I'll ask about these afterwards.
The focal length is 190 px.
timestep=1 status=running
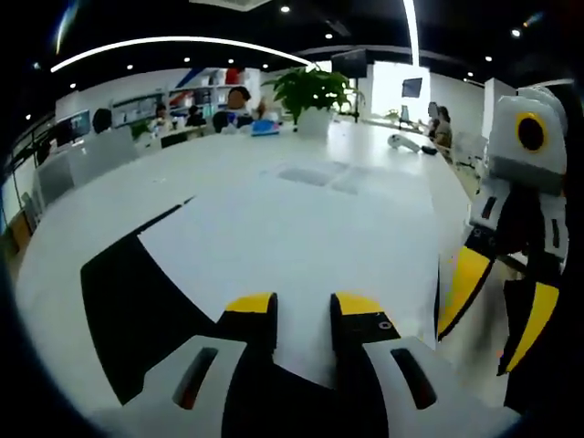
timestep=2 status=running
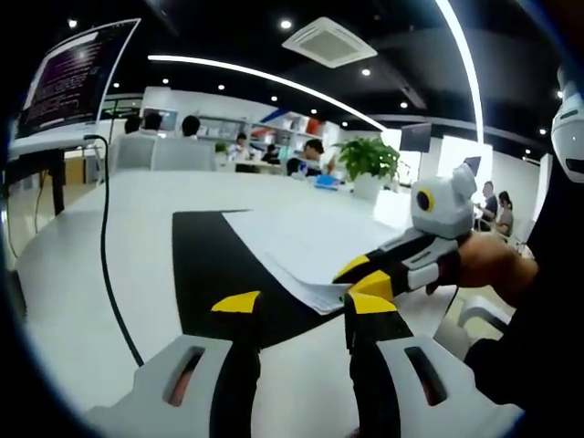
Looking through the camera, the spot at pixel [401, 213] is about 27.4 in away.
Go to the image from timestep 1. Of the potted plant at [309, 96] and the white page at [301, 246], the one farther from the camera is the potted plant.
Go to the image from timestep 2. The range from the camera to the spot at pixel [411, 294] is 7.7 in.
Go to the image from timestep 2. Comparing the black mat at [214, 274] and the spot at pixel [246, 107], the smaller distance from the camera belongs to the black mat at [214, 274].
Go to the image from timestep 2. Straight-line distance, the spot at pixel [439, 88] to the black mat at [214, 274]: 172.0 in.
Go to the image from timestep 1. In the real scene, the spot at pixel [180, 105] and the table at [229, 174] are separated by 199.8 in, point to point.
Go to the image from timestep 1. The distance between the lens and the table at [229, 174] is 13.4 in.
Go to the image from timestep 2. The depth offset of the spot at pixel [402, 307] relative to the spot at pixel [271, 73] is -128.7 in.
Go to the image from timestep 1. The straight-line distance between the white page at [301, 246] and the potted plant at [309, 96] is 26.4 in.
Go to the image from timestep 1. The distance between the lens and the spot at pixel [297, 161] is 15.9 in.
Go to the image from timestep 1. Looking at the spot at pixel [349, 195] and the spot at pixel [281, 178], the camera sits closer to the spot at pixel [349, 195].
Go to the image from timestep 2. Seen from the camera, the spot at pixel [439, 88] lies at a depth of 94.9 in.
